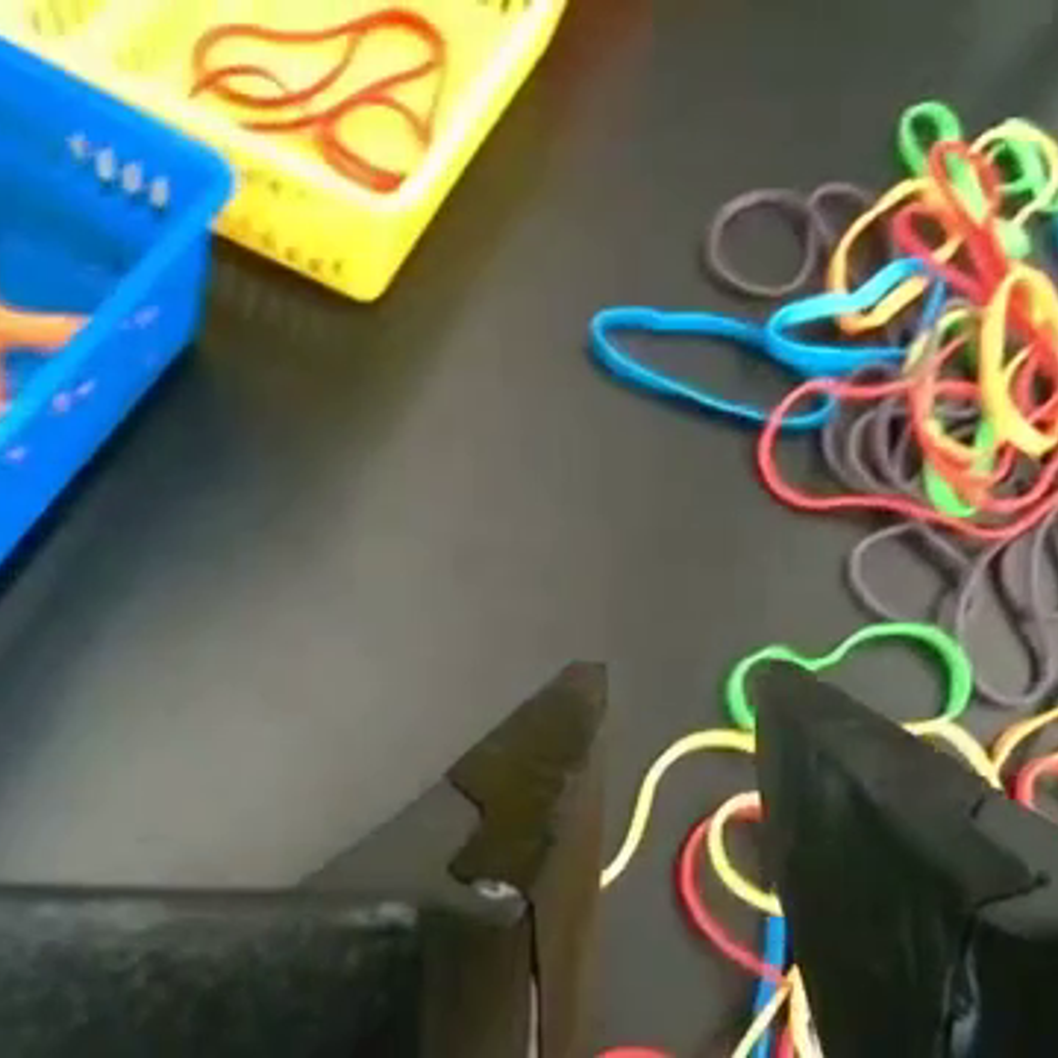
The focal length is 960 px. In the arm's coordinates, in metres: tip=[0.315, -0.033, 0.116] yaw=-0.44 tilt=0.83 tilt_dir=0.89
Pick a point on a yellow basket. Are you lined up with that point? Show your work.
Yellow basket: at (354, 86)
Going straight down, the gripper lands at: (480, 848)
Offset right in the image ≈ -0.048 m
Offset up in the image ≈ 0.220 m
Image right, in the arm's axes = (cos(yaw), sin(yaw)) = (cos(-0.44), sin(-0.44)) = (0.905, -0.426)
Image up, in the arm's axes = (-sin(yaw), cos(yaw)) = (0.426, 0.905)
Move = offset right × image right + offset up × image up = -0.048 × (0.905, -0.426) + 0.220 × (0.426, 0.905) = (0.050, 0.220) m
Target = tip + move = (0.315, -0.033) + (0.050, 0.220) = (0.365, 0.187) m
Length of the move = √(0.050² + 0.220²) = 0.226 m
Lined up (within 0.02 m)? 0.226 ≥ 0.02, so no
